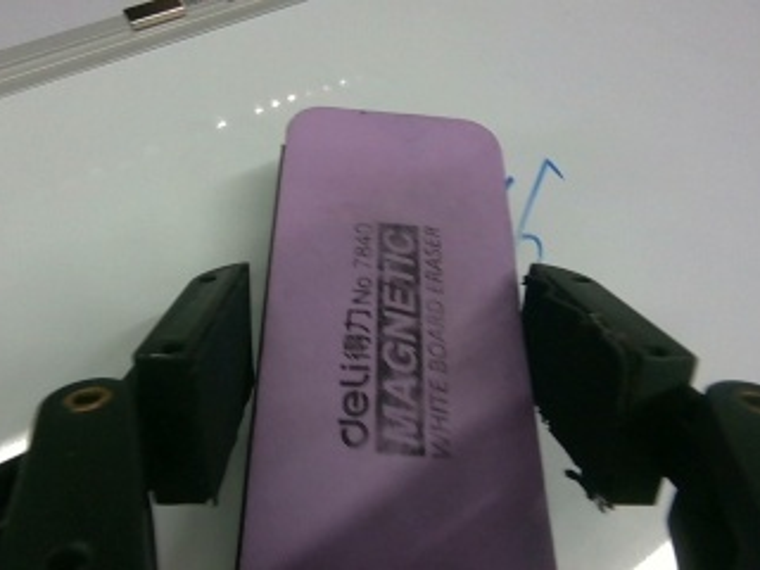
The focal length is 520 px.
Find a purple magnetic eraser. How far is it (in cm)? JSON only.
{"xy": [393, 485], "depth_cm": 7.5}
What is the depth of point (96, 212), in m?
0.133
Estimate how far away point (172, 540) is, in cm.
10.1
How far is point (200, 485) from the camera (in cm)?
7.1
